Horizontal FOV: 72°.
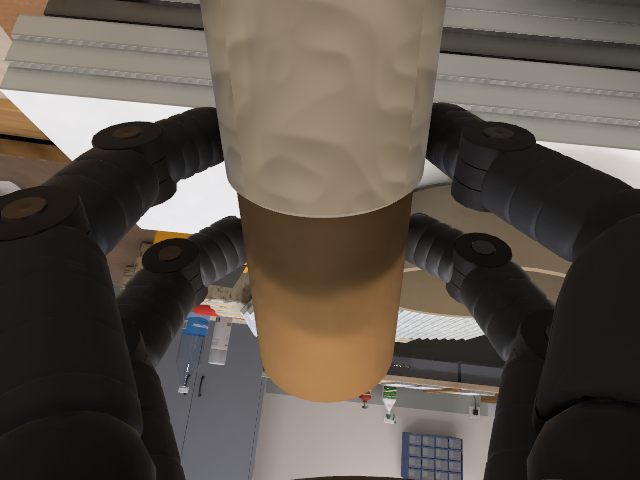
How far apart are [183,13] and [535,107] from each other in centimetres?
21.9

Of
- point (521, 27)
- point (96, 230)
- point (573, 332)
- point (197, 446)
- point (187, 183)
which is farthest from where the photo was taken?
point (197, 446)

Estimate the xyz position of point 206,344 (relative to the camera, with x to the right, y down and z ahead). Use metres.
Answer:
(-0.754, 0.694, 2.912)

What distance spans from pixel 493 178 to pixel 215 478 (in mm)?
3032

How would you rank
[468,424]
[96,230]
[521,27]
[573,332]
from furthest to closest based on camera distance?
[468,424] → [521,27] → [96,230] → [573,332]

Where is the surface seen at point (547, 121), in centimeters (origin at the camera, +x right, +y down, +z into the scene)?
(12.7, -6.6, 24.4)

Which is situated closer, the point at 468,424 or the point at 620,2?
the point at 620,2

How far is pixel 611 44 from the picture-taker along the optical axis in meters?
0.272

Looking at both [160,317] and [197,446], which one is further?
[197,446]

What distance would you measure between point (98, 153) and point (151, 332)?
4.3cm

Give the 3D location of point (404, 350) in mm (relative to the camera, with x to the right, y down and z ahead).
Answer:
(670, 877, 3478)

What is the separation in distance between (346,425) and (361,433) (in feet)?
0.408

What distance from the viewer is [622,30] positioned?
27.4 centimetres

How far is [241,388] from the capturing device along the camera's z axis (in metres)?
2.844

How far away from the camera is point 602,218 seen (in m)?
0.076

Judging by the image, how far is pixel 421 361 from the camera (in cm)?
287.2

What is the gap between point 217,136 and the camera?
114 mm

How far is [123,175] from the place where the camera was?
92mm

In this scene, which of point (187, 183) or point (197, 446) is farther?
point (197, 446)

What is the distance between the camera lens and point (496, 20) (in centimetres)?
27.5

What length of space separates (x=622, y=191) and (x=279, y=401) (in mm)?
3427

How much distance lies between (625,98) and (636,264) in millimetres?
239

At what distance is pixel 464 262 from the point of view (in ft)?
0.402
